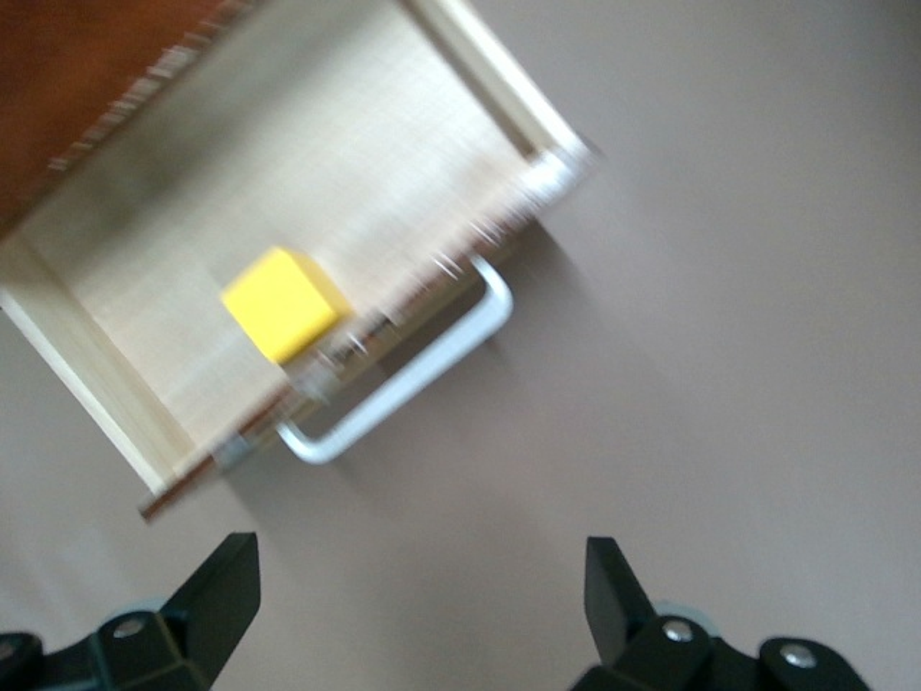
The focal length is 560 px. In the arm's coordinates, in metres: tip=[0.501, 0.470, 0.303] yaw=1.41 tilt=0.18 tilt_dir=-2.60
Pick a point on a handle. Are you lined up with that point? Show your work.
Handle: at (491, 313)
Where the gripper would land: (492, 426)
Error right in the picture: about 0.010 m
Error up in the picture: about 0.084 m
Picture right, in the arm's axes = (cos(yaw), sin(yaw)) = (cos(1.41), sin(1.41)) = (0.160, 0.987)
Picture up, in the arm's axes = (-sin(yaw), cos(yaw)) = (-0.987, 0.160)
Move = error right * picture right + error up * picture up = 0.010 * (0.160, 0.987) + 0.084 * (-0.987, 0.160) = (-0.081, 0.023) m
Goal = tip + move = (0.501, 0.470) + (-0.081, 0.023) = (0.420, 0.493) m
Length of the move = sqrt((-0.081)^2 + 0.023^2) = 0.084 m
Lined up (within 0.02 m)? 0.084 >= 0.02, so no
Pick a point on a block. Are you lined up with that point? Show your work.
Block: at (285, 303)
Where the gripper would land: (492, 426)
Error right in the picture: about -0.105 m
Error up in the picture: about 0.089 m
Picture right, in the arm's axes = (cos(yaw), sin(yaw)) = (cos(1.41), sin(1.41)) = (0.160, 0.987)
Picture up, in the arm's axes = (-sin(yaw), cos(yaw)) = (-0.987, 0.160)
Move = error right * picture right + error up * picture up = -0.105 * (0.160, 0.987) + 0.089 * (-0.987, 0.160) = (-0.105, -0.089) m
Goal = tip + move = (0.501, 0.470) + (-0.105, -0.089) = (0.396, 0.381) m
Length of the move = sqrt((-0.105)^2 + (-0.089)^2) = 0.138 m
Lined up (within 0.02 m)? 0.138 >= 0.02, so no
